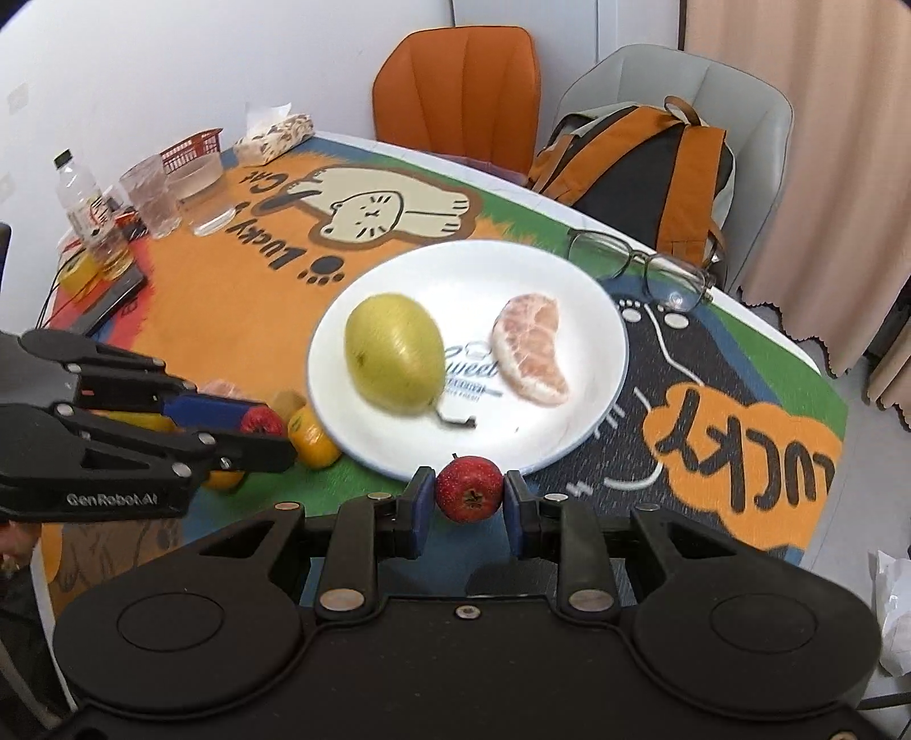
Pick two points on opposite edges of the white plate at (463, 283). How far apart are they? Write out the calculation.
True size ≈ 20.2 cm
Opposite edges: (307, 367), (628, 349)
Apparent size = √((628 - 307)² + (367 - 349)²) = 322 px
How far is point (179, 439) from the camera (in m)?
0.13
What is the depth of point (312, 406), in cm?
24.0
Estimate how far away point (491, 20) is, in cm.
86.3
